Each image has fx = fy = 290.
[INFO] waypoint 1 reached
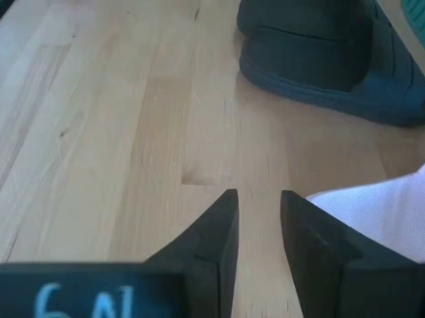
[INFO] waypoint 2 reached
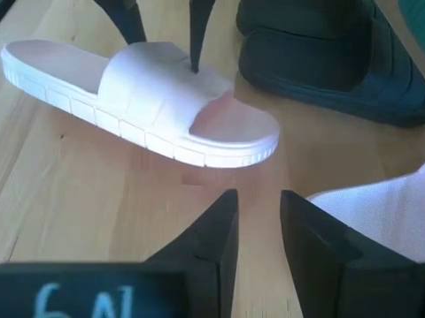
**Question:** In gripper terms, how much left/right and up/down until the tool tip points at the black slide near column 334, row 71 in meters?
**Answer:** 0.096 metres to the right; 0.036 metres up

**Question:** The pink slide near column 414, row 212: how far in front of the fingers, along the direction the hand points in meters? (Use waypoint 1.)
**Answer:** approximately 0.105 metres

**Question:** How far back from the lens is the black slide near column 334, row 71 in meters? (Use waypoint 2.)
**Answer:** approximately 0.310 metres

